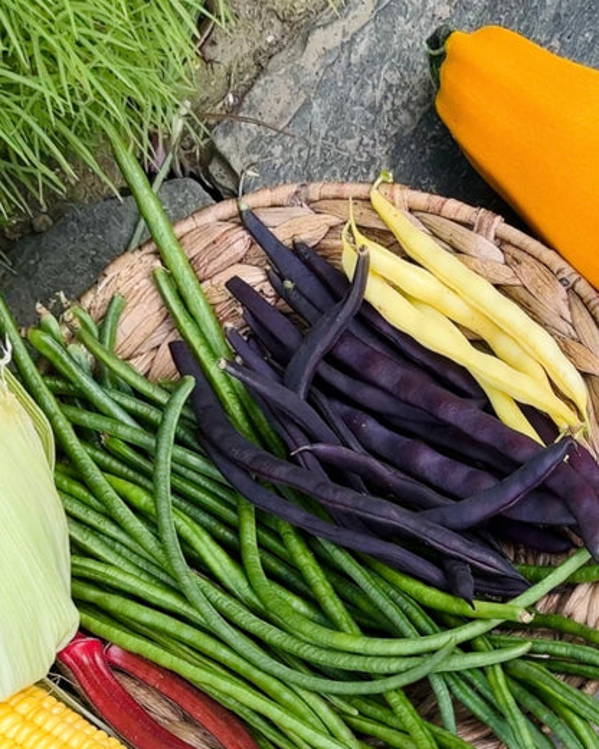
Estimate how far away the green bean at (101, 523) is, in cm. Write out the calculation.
Edges: (64, 508), (154, 560)
Physical span ≈ 4.4 cm
Span in the image = √((154 - 64)² + (560 - 508)²) = 104 px
Focal length ≈ 1460 px
Distance from the camera = focal length · physical span / span in the image = 1460 · 4.4 / 104 = 61.8 cm
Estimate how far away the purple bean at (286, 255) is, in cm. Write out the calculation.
Edges: (241, 215), (331, 306)
Physical span ≈ 5.8 cm
Span in the image = √((331 - 241)² + (306 - 215)²) = 128 px
Distance from the camera = focal length · physical span / span in the image = 1460 · 5.8 / 128 = 66.2 cm
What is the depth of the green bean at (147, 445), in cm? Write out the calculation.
Edges: (61, 407), (219, 472)
Physical span ≈ 7.3 cm
Span in the image = √((219 - 61)² + (472 - 407)²) = 171 px
Distance from the camera = focal length · physical span / span in the image = 1460 · 7.3 / 171 = 62.3 cm
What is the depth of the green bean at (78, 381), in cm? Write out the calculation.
Edges: (30, 328), (128, 426)
Physical span ≈ 6.0 cm
Span in the image = √((128 - 30)² + (426 - 328)²) = 139 px
Distance from the camera = focal length · physical span / span in the image = 1460 · 6.0 / 139 = 63.0 cm
